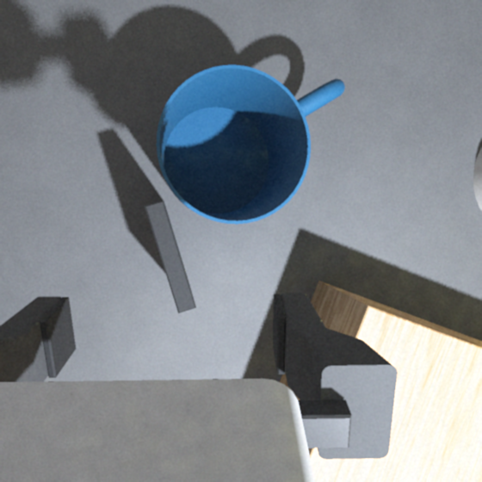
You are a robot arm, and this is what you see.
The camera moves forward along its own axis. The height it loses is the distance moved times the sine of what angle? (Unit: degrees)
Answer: Around 79 deg.
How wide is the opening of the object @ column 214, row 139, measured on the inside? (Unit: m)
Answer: Around 0.075 m.
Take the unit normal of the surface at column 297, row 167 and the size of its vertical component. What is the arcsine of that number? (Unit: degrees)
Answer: Around 1 deg.
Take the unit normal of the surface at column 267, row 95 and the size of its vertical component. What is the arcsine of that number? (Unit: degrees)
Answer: Around 1 deg.
